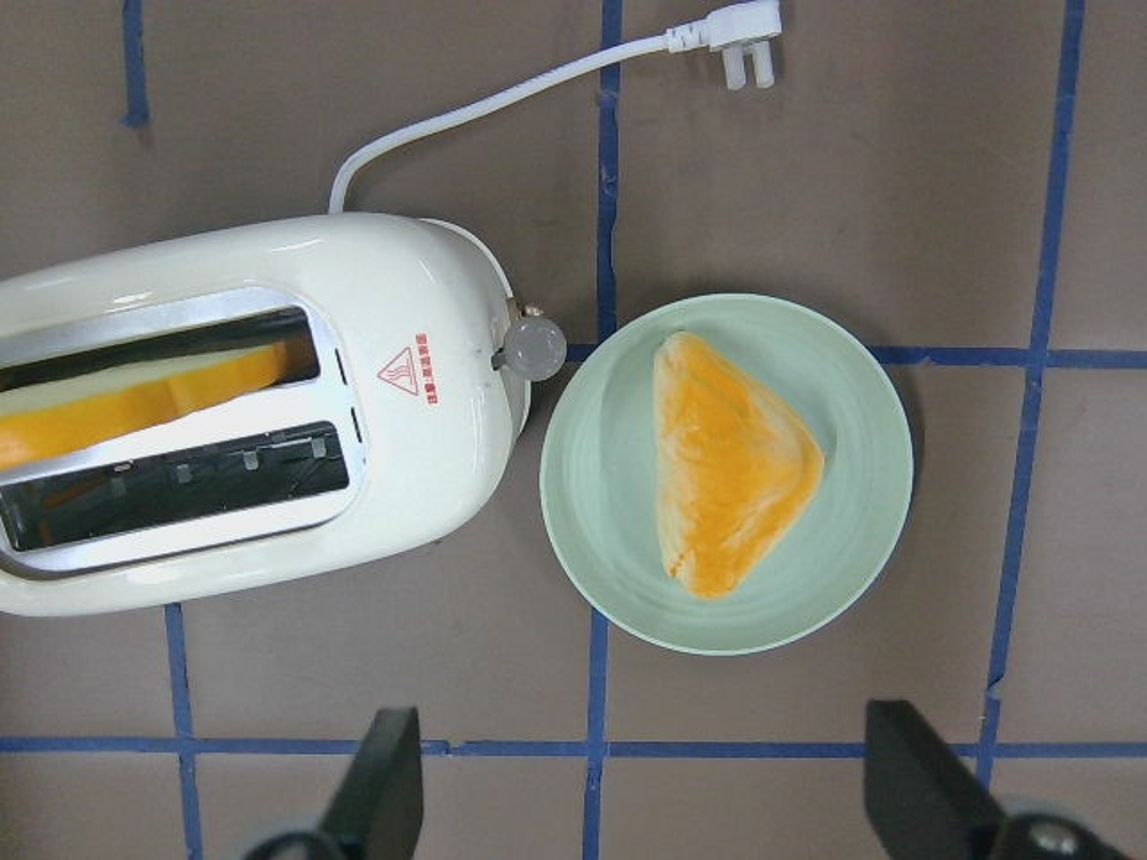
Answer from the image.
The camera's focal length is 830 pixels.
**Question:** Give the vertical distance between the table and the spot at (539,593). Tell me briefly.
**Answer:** Its height is 0.0 centimetres.

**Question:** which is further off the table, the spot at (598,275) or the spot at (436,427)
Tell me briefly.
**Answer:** The spot at (436,427) is higher.

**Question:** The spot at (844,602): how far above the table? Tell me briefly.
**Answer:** It's 1.8 centimetres up.

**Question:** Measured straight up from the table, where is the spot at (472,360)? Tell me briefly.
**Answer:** It's 15.2 centimetres up.

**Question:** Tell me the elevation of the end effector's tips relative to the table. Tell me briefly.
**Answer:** I'd estimate 30.5 centimetres.

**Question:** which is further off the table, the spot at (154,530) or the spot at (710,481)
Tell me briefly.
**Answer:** It's the spot at (154,530).

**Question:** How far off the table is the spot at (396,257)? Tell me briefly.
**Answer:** Its height is 15.2 centimetres.

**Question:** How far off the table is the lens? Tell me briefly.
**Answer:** The camera is at 45.0 centimetres.

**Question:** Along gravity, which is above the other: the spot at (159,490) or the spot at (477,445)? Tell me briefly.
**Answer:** The spot at (477,445) is higher.

